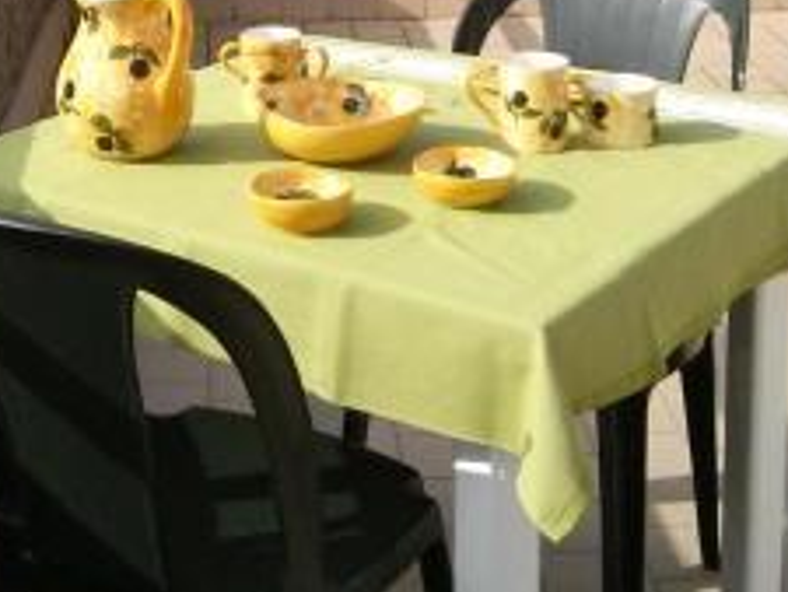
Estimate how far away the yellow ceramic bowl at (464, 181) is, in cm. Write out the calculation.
Edges: (411, 175), (517, 175)
Physical size ≈ 13.5 cm
Size in the image = 517 − 411 = 106 px
Focal length ≈ 1990 px
Distance from the camera = focal length × physical size / size in the image = 1990 × 13.5 / 106 = 253.4 cm
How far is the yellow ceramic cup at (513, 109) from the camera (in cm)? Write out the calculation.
Edges: (465, 92), (573, 92)
Physical size ≈ 14.7 cm
Size in the image = 573 − 465 = 108 px
Distance from the camera = focal length × physical size / size in the image = 1990 × 14.7 / 108 = 270.9 cm
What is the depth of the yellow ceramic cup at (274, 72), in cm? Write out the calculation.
Edges: (239, 90), (321, 46)
Physical size ≈ 13.8 cm
Size in the image = √((321 − 239)² + (90 − 46)²) = 93 px
Distance from the camera = focal length × physical size / size in the image = 1990 × 13.8 / 93 = 295.3 cm
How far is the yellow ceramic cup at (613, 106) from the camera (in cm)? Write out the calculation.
Edges: (571, 111), (657, 111)
Physical size ≈ 11.8 cm
Size in the image = 657 − 571 = 86 px
Distance from the camera = focal length × physical size / size in the image = 1990 × 11.8 / 86 = 273.0 cm
